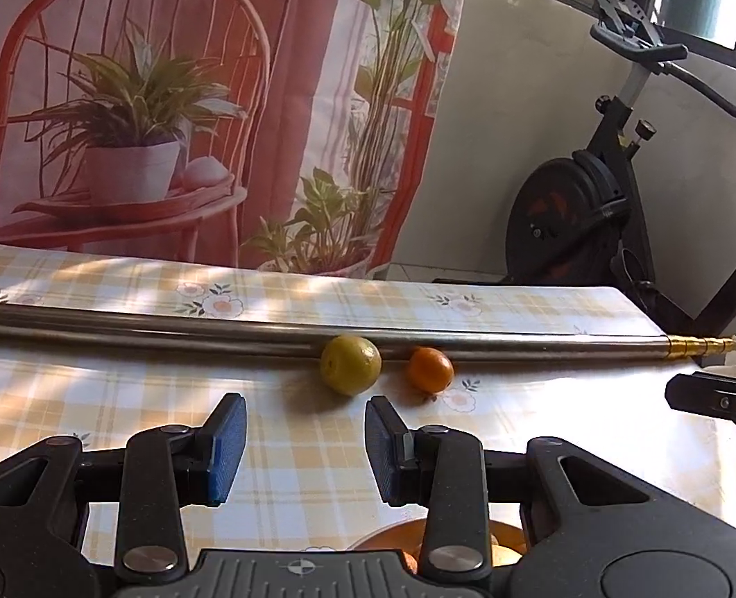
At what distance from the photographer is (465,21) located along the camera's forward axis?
53.11 inches

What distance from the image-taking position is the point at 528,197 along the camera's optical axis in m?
1.537

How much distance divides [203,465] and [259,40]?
71.7 centimetres

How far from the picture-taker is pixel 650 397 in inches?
20.14

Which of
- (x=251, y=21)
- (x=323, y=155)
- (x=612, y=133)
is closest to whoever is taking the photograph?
(x=251, y=21)

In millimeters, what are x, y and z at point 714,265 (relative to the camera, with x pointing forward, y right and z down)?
(1161, 937, -80)

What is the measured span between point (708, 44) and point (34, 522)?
1.814m

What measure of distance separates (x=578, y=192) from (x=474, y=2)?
626 mm

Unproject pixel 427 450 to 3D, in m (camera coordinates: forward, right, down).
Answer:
(0.108, 0.013, 0.032)

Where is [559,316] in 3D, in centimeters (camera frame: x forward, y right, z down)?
(62.4, 24.2, 2.3)

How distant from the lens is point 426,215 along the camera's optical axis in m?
1.636

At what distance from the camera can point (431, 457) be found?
106 mm

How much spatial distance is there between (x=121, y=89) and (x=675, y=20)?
1.765 m

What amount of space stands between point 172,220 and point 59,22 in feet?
1.113

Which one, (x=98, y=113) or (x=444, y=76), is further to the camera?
(x=444, y=76)

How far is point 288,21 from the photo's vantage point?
68.9cm

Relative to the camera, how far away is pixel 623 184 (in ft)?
3.914

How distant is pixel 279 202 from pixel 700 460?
30.01 inches

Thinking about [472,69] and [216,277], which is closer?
[216,277]

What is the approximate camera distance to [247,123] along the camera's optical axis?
74.7 centimetres

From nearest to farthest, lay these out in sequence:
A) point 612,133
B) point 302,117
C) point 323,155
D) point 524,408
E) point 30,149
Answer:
1. point 524,408
2. point 30,149
3. point 302,117
4. point 323,155
5. point 612,133

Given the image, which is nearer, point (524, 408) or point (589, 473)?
point (589, 473)

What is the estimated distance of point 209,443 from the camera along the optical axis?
0.334 ft
